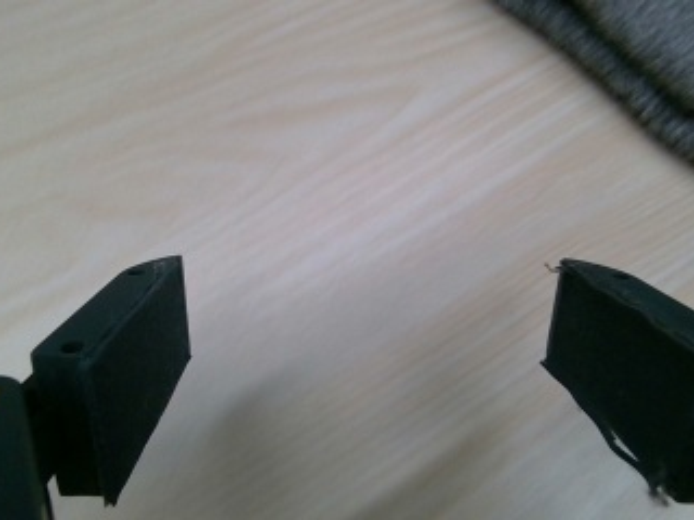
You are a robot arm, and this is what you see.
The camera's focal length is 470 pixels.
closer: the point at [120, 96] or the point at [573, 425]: point at [573, 425]
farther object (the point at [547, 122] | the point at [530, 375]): point at [547, 122]
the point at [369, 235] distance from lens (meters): 0.14
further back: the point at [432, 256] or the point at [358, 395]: point at [432, 256]
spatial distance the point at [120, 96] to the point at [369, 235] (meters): 0.11
